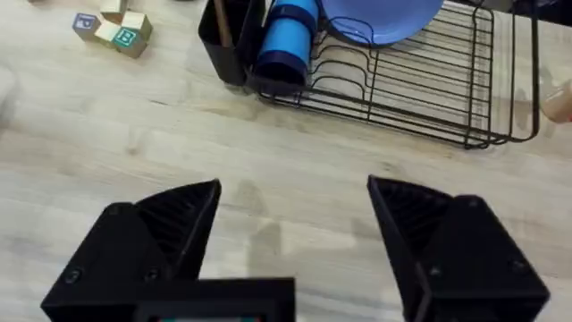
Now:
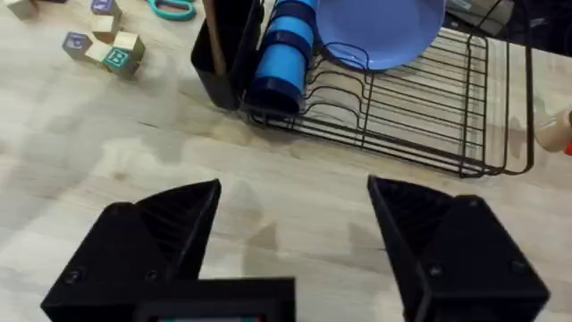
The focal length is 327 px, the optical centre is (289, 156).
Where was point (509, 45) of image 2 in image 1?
[515, 17]
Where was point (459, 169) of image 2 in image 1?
[465, 140]
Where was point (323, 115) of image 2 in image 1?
[329, 90]
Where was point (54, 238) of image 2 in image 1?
[73, 211]
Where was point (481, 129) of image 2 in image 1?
[486, 101]
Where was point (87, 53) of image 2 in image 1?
[96, 33]
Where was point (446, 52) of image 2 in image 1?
[451, 25]
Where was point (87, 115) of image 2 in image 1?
[98, 94]
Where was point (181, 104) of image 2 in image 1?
[190, 81]
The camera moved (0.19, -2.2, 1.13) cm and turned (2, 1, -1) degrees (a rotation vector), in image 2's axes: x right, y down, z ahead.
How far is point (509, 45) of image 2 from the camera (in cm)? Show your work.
In image 1: (515, 17)
Lens distortion: small
Without the rotation = (515, 17) rotated by (-2, -1, 1) degrees = (506, 36)
Shift in y = 36 - 45 = -9 px, too small to triangulate
Estimated depth ≈ 59.9 cm
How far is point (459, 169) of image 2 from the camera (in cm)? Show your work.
In image 1: (465, 140)
Lens distortion: small
Without the rotation = (465, 140) rotated by (-2, -1, 1) degrees = (458, 155)
Shift in y = 155 - 169 = -14 px
Pixels from centre = 155 - 156 = -1 px
Depth = (focal length * move down - pixels from centre * move ahead) / shift = (327 * (-2.2) - (-1) * 1.13) / (-14) = (-719.4 - (-1.13)) / (-14) = -718.27 / (-14) = 51.3 cm
